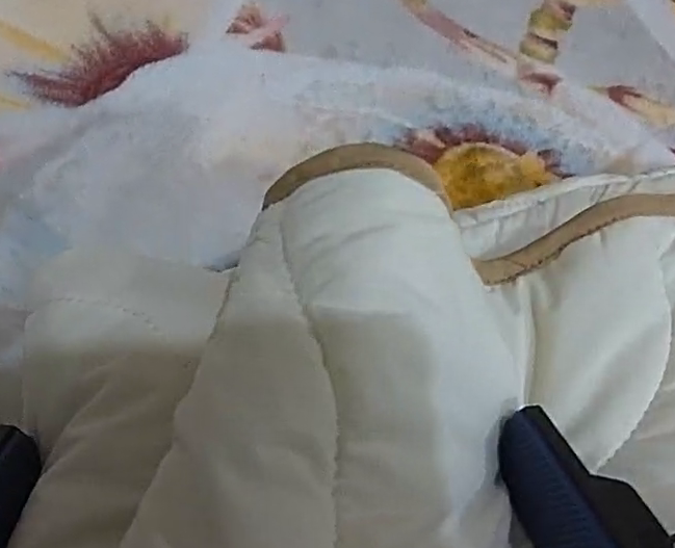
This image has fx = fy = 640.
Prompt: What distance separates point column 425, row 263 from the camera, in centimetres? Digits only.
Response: 11.1

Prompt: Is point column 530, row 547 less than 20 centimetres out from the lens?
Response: Yes.

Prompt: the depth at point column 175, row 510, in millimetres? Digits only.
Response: 84

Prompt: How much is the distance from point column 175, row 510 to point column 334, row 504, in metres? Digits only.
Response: 0.022

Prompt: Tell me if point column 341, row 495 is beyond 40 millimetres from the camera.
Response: Yes.

